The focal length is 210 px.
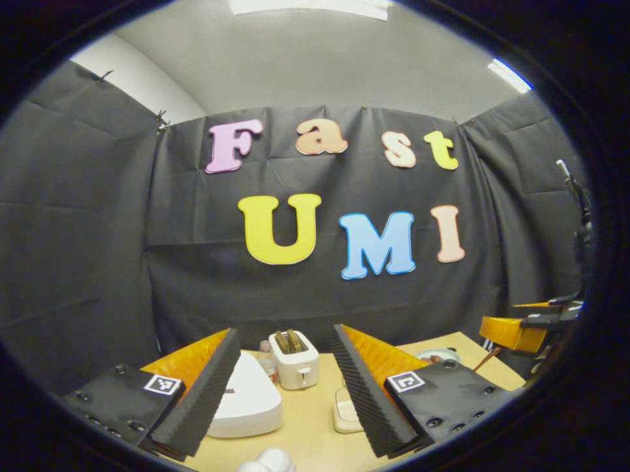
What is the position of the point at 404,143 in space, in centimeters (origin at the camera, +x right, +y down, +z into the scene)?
(46.8, -52.1, 89.4)

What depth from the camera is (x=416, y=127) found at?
3.032 ft

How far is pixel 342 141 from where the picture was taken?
88.8 cm

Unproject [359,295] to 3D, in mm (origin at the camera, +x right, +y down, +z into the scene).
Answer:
(201, 292, 863)

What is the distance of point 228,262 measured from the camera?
2.708 feet

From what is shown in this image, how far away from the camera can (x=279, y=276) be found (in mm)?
844

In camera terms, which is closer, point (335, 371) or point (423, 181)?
point (335, 371)

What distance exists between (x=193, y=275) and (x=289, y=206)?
556mm

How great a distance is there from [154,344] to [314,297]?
86.7 cm

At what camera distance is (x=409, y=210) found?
89.0 centimetres

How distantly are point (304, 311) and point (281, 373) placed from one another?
1.142 feet

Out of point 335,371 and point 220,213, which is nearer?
point 335,371

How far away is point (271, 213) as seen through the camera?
0.841 metres

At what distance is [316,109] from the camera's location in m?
0.889

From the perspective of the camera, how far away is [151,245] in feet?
2.590

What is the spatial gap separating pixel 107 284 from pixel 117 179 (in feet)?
1.709

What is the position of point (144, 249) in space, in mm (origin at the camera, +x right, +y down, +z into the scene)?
(-816, 73, 763)

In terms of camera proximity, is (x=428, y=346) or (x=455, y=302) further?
(x=455, y=302)

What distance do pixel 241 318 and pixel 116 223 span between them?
742 mm

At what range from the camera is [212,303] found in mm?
812

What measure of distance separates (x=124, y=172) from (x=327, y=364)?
132.1 cm
